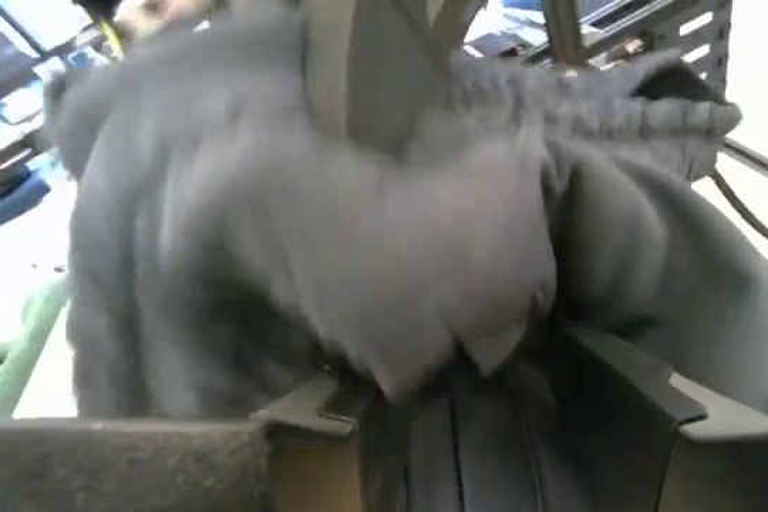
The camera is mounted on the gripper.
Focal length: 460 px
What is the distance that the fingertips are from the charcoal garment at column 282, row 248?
5.2 cm
